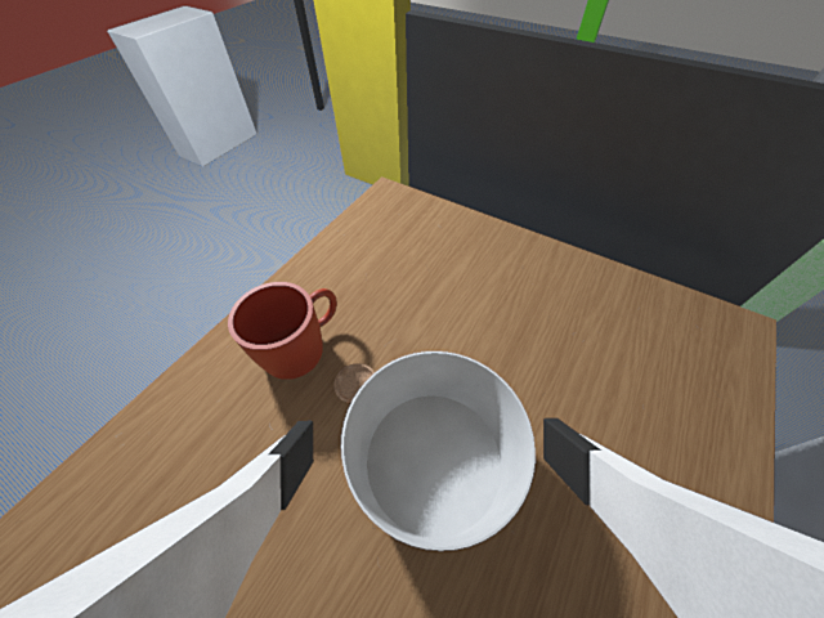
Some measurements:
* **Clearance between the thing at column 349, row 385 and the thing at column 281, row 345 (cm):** 3.2
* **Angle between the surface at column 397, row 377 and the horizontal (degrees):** 83
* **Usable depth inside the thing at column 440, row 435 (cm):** 8.3
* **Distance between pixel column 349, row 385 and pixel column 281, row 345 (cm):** 10.2
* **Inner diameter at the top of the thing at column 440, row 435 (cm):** 16.3
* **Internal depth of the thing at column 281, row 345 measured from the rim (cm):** 8.1
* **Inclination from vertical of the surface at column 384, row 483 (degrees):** 90
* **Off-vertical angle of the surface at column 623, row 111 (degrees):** 0
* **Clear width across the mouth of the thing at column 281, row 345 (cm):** 8.0
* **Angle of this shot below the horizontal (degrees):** 54
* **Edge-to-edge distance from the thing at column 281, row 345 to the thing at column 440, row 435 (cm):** 9.1
